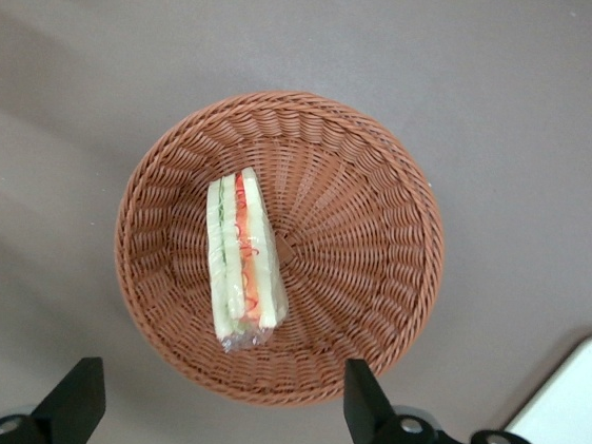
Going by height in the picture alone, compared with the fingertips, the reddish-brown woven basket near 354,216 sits higher.
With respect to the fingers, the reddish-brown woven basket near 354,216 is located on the right.
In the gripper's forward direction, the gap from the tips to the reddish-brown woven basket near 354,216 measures 9 inches.
